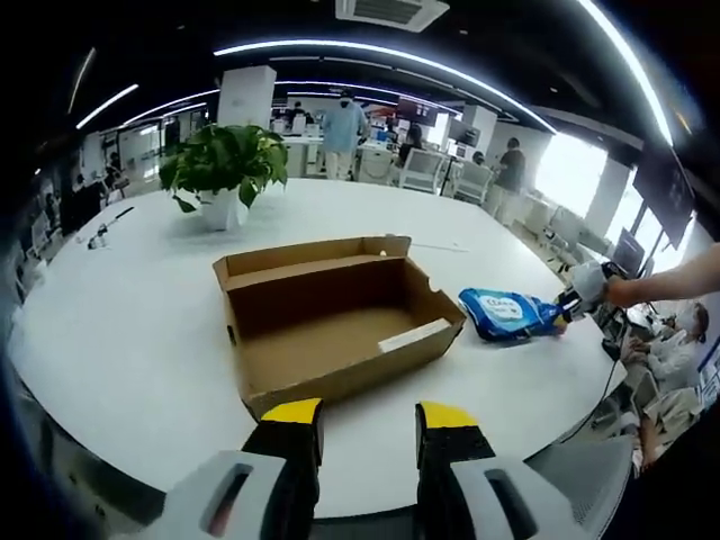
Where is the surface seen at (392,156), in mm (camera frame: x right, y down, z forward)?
(274, -1757, 2695)

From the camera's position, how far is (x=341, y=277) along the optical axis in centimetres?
35.3

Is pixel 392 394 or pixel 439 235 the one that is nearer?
pixel 392 394

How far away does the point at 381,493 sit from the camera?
0.631ft

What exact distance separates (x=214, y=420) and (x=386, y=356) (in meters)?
0.231

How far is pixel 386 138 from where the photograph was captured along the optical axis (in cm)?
425.1

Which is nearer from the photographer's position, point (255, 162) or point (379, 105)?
point (255, 162)

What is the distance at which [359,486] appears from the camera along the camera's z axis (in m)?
0.196

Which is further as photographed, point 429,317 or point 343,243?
point 343,243

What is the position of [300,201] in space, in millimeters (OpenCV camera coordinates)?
(-243, -317, 758)

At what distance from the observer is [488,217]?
1.073 m

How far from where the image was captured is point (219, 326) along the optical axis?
0.322 meters

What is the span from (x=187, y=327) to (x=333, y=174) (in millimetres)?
2721

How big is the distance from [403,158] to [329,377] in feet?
9.245

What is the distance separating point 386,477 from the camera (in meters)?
0.209

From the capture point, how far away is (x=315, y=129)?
4.144 metres

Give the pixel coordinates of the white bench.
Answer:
[125,339]

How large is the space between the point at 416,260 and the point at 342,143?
2423 millimetres
